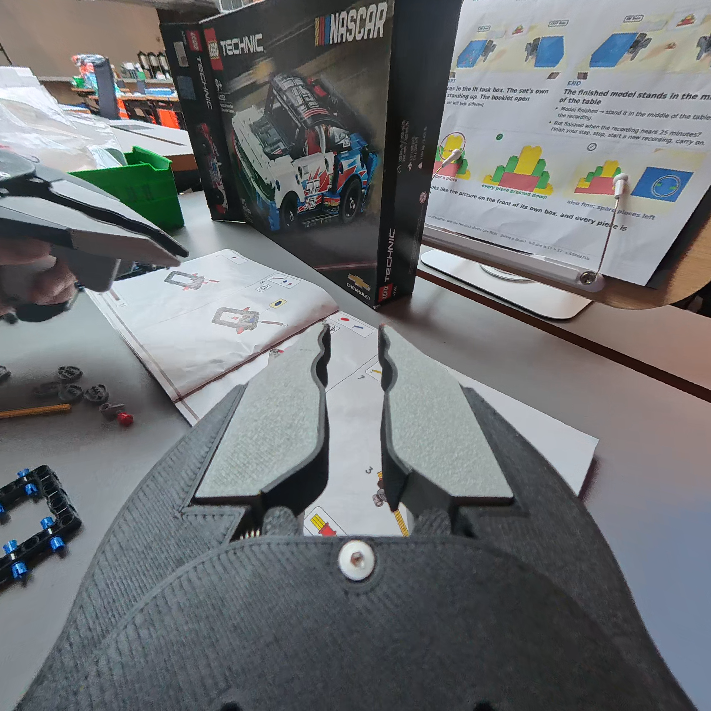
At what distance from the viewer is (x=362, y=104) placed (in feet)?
0.838

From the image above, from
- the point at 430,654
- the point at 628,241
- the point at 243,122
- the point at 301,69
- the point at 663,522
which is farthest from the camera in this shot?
the point at 243,122

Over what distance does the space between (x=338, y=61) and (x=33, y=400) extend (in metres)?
0.386

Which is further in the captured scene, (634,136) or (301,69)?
(301,69)

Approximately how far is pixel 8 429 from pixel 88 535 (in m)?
0.129

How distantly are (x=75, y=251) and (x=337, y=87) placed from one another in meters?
0.258

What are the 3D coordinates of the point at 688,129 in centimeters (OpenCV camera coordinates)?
(26.9, -18.3, 24.2)

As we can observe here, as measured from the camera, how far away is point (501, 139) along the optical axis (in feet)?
1.036

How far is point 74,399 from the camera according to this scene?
25.0 cm

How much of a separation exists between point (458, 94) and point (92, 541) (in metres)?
0.510

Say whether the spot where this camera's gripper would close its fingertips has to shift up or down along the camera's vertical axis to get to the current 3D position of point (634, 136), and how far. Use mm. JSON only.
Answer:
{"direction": "up", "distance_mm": 177}

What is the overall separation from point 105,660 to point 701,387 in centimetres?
42.1

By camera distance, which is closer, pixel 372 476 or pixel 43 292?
pixel 372 476

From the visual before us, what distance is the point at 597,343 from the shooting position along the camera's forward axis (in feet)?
1.045

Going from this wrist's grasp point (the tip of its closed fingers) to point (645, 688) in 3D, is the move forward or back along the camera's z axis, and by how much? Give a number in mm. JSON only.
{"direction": "back", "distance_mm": 112}

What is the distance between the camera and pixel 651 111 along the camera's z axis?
0.252 m

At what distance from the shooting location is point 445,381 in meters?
0.097

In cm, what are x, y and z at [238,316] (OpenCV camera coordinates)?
(-13.1, -4.4, 33.3)

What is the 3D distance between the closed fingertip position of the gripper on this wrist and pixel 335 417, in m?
0.105

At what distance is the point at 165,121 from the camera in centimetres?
405.6

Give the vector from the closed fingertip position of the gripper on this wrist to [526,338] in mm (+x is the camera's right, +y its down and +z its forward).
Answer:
(186, -4, 170)

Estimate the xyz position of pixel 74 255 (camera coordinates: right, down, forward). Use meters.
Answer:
(-0.210, -0.075, 0.223)

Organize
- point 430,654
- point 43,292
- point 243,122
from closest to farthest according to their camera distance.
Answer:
point 430,654, point 43,292, point 243,122

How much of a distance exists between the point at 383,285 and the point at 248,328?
6.20 inches

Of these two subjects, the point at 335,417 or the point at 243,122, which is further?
the point at 243,122

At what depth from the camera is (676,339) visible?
0.326 meters

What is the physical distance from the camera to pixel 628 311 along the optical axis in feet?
1.203
